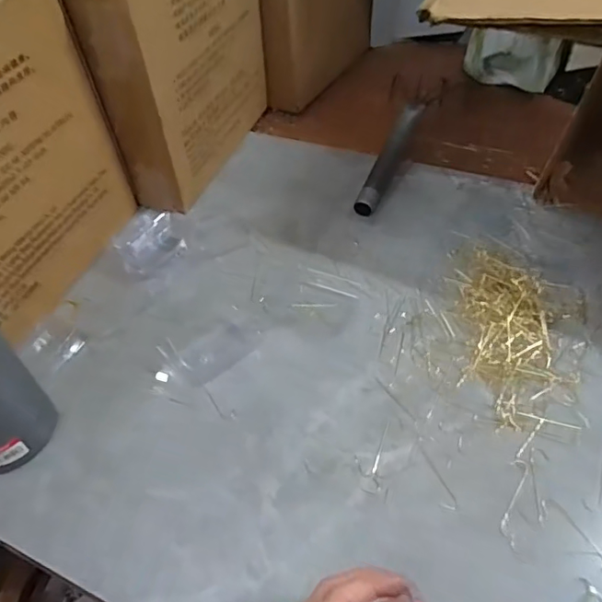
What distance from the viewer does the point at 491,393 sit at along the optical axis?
46.7 centimetres

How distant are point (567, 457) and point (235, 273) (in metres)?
0.372

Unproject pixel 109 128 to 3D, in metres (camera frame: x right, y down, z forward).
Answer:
(-0.222, -0.197, 0.601)

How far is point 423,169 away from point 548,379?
345 millimetres

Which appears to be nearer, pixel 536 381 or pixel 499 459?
pixel 499 459

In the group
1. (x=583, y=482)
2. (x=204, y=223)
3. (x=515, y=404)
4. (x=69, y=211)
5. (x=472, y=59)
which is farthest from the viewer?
(x=472, y=59)

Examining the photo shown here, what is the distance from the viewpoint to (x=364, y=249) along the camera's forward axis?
60.7 cm

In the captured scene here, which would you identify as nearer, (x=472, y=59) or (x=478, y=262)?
(x=478, y=262)

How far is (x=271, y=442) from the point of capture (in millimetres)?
450

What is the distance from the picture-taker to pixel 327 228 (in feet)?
2.091

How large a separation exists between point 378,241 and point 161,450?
0.334 meters

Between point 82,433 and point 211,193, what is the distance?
356 mm

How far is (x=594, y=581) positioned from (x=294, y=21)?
73.2 centimetres

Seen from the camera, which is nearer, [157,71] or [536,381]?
[536,381]

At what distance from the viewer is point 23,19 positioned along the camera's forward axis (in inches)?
18.41

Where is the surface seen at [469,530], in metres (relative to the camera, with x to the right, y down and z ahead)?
(0.126, 0.174, 0.392)

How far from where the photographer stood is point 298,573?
14.75 inches

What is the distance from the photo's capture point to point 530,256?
589mm

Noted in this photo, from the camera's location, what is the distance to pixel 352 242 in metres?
0.618

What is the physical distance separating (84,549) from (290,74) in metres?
0.678

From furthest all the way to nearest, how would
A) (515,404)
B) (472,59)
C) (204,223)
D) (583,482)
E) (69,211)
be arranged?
(472,59) → (204,223) → (69,211) → (515,404) → (583,482)

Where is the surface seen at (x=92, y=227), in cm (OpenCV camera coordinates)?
(-24.4, -8.4, 60.3)

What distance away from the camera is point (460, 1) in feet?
1.556
